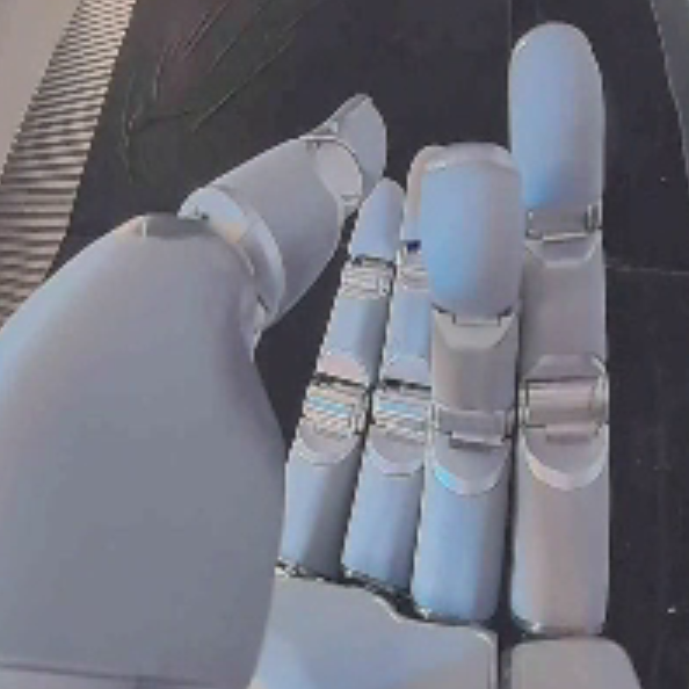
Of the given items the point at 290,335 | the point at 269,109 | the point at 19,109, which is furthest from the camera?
the point at 19,109

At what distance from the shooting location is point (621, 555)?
0.653 m

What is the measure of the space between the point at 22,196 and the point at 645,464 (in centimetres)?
146.6

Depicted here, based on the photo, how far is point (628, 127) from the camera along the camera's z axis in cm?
77.3

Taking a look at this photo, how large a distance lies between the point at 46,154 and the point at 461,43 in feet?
3.507

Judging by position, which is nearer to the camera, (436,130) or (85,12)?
(436,130)

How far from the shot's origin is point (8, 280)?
0.983m

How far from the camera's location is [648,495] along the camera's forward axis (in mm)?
659

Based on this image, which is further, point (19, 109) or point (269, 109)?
point (19, 109)

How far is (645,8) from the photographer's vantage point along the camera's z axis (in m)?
0.803

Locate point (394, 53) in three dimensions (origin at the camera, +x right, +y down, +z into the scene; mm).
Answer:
(116, -468, 898)

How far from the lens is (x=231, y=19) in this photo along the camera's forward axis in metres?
1.037

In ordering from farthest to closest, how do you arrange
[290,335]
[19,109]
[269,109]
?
[19,109] > [269,109] > [290,335]

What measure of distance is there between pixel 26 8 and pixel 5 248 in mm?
951

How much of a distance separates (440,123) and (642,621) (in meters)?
0.742

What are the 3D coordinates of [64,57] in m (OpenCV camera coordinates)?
(-0.853, -0.725, 1.190)

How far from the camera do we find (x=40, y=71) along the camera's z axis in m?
1.207

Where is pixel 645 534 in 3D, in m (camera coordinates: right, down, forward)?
(0.468, 0.232, 0.647)

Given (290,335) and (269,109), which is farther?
(269,109)

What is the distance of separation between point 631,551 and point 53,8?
6.583 ft

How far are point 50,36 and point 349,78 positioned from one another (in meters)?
1.131

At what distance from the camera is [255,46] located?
990mm

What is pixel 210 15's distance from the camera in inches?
41.76
